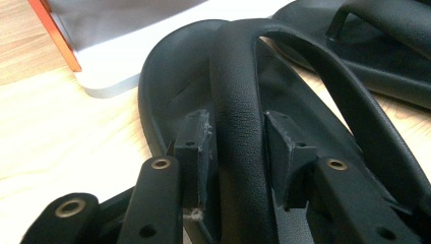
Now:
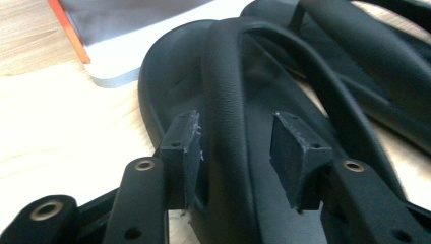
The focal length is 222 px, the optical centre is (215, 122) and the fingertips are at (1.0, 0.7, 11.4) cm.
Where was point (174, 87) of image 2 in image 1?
[177, 96]
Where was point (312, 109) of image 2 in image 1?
[330, 118]
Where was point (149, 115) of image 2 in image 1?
[150, 126]
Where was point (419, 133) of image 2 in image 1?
out of view
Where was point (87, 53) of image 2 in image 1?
[78, 60]
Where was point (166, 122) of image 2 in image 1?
[168, 135]
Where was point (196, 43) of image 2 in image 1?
[202, 46]
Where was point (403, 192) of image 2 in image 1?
out of view
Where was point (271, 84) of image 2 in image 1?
[285, 92]
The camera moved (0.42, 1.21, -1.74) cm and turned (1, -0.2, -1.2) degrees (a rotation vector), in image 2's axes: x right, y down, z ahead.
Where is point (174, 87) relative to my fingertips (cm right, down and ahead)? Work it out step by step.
Match in image 1: (177, 96)
Lens distortion: small
With the camera's turn undone = (177, 96) rotated by (-1, 0.2, 1.2) degrees = (178, 99)
Disparity in y = 99 - 87 = 12 px
Pixels from centre = 99 - 122 = -23 px
Depth = (focal length × move down - pixels from centre × move ahead) / disparity = (222 × 1.21 - (-23) × (-1.74)) / 12 = (268.62 - 40.02) / 12 = 228.6 / 12 = 19.1 cm
Right of the camera = (x - centre x) × depth / focal length = (174 - 215) × 19.1 / 222 = -3.5 cm
Down from the camera = (y - centre y) × depth / focal length = (87 - 122) × 19.1 / 222 = -3.0 cm
From the fingertips = (right, down, depth) - fingertips = (-3.5, -3.0, 19.1) - (1.0, 0.7, 11.4) = (-4.5, -3.7, 7.7) cm
Between the fingers? no
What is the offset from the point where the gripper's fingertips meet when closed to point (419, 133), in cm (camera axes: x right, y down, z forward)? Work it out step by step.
Match in image 1: out of view, so can't triangulate
Estimated depth ≈ 15.6 cm
Right of the camera ≈ 14.5 cm
Down from the camera ≈ 0.8 cm
From the fingertips = (right, down, depth) - fingertips = (14.5, 0.8, 15.6) - (1.0, 0.7, 11.4) = (13.5, 0.1, 4.2) cm
Between the fingers? no
